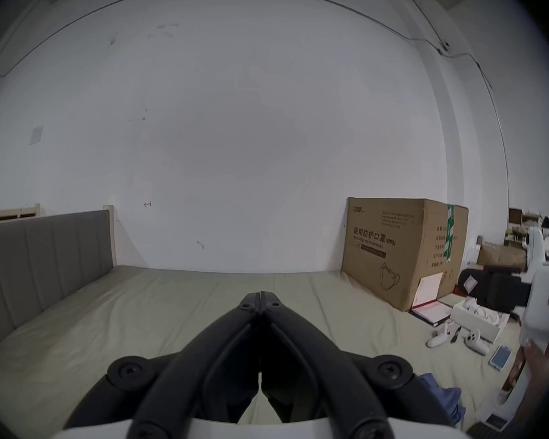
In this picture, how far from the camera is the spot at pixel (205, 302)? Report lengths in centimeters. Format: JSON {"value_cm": 70.3}
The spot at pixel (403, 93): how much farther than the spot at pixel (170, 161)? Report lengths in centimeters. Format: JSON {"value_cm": 28.7}
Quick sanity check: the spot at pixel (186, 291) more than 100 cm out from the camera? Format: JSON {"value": false}
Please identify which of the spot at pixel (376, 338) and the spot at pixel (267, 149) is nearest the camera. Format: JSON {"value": "spot at pixel (376, 338)"}
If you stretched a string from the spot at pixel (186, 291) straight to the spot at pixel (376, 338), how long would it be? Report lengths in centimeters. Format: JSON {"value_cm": 79.8}
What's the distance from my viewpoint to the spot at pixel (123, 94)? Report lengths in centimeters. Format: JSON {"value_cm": 80.6}
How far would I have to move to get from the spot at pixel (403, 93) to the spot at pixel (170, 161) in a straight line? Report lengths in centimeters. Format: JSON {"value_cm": 202.0}
